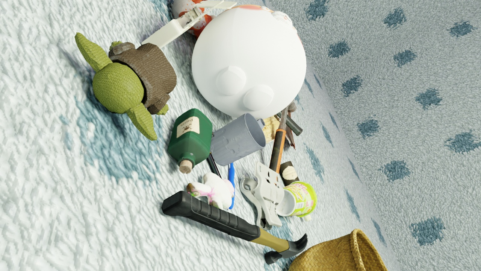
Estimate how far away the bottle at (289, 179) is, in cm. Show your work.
Edge pixels: (283, 162), (308, 220)
Real size across the line of sight ~ 19.1 cm
Size in pixels = sqrt((308 - 283)**2 + (220 - 162)**2) = 63 px
Focal length ~ 340 px
Depth = focal length * real size / size in pixels = 340 * 19.1 / 63 = 103.1 cm
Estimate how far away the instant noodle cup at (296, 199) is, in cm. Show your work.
Edge pixels: (276, 206), (316, 206)
Real size across the line of sight ~ 10.5 cm
Size in pixels = 316 - 276 = 40 px
Depth = focal length * real size / size in pixels = 340 * 10.5 / 40 = 89.2 cm
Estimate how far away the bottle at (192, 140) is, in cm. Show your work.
Edge pixels: (189, 109), (189, 172)
Real size across the line of sight ~ 11.3 cm
Size in pixels = 172 - 109 = 63 px
Depth = focal length * real size / size in pixels = 340 * 11.3 / 63 = 61.0 cm
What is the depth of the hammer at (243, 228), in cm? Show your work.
Edge pixels: (161, 204), (300, 252)
Real size across the line of sight ~ 26.0 cm
Size in pixels = sqrt((300 - 161)**2 + (252 - 204)**2) = 147 px
Depth = focal length * real size / size in pixels = 340 * 26.0 / 147 = 60.1 cm
